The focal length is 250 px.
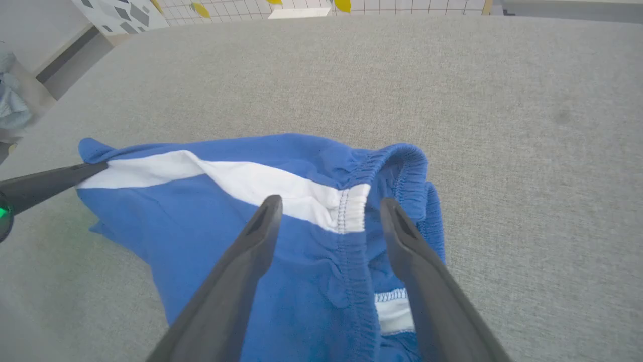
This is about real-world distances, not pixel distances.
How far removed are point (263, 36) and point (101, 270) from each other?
336mm

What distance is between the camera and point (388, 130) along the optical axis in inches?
8.44

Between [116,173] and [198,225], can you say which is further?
[116,173]

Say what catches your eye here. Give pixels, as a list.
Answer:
- gathered waistband [397, 156]
- white label [394, 314]

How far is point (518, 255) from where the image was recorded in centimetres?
14.9

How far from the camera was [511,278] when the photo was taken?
0.144 m

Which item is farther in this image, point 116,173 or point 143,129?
point 143,129

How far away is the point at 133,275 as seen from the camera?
0.198 meters

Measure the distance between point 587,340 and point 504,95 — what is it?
18.2 cm

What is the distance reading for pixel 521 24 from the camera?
0.873 ft

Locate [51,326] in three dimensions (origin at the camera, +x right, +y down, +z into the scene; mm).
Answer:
(-226, 123, 193)

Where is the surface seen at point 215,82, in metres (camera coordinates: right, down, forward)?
(-0.132, -0.121, 0.307)

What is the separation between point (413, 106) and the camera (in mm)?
223

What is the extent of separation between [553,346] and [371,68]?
0.260 m

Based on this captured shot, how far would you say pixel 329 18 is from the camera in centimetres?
34.9

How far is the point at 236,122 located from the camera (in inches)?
10.26

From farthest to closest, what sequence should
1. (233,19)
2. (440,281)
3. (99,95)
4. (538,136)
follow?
(233,19), (99,95), (538,136), (440,281)

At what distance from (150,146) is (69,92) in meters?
0.341
